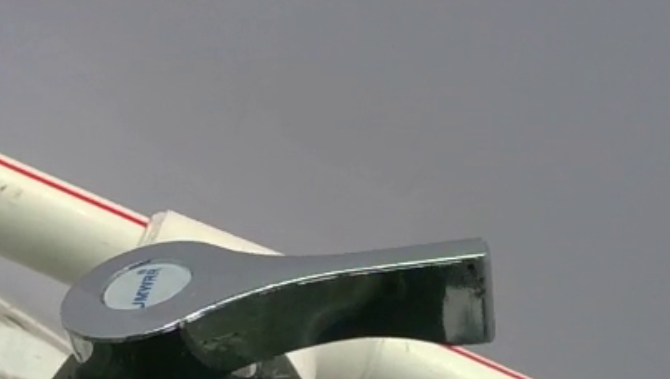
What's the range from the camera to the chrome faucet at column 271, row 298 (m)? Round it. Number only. 0.10
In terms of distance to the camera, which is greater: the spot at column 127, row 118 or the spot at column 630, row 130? spot at column 127, row 118
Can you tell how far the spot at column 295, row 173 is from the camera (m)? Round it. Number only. 0.59
